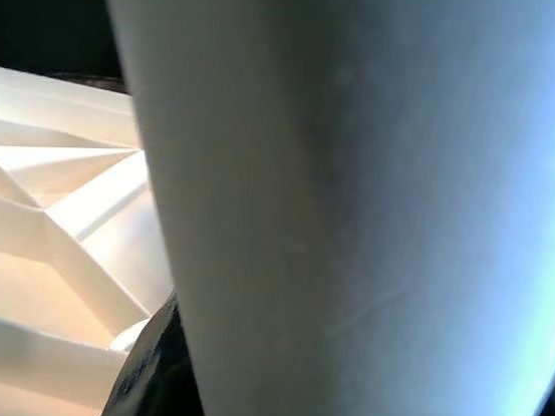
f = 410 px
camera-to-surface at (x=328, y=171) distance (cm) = 4.8
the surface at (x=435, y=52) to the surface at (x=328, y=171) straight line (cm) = 1.7
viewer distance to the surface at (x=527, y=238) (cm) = 5.1
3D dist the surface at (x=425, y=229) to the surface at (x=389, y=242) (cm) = 0.5
